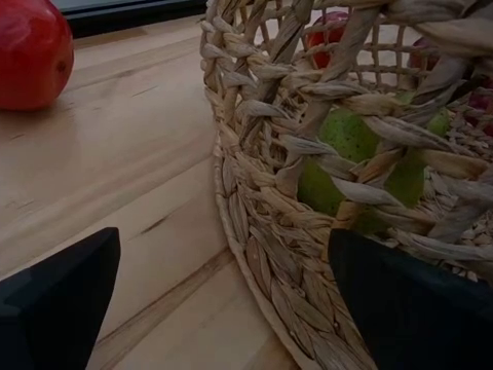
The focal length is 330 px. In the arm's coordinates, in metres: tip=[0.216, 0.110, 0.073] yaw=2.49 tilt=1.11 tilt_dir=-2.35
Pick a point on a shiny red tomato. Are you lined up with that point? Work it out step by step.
Shiny red tomato: pixel (1, 49)
Where the gripper would land if lowered vertically: (178, 336)
Offset right in the image ≈ -0.128 m
Offset up in the image ≈ 0.138 m
Image right, in the arm's axes = (cos(yaw), sin(yaw)) = (cos(2.49), sin(2.49)) = (-0.795, 0.606)
Image up, in the arm's axes = (-sin(yaw), cos(yaw)) = (-0.606, -0.795)
Move = offset right × image right + offset up × image up = -0.128 × (-0.795, 0.606) + 0.138 × (-0.606, -0.795) = (0.018, -0.187) m
Target = tip + move = (0.216, 0.110) + (0.018, -0.187) = (0.234, -0.077) m
Distance to move = √(0.018² + (-0.187)²) = 0.188 m
Lined up (within 0.02 m)? 0.188 ≥ 0.02, so no
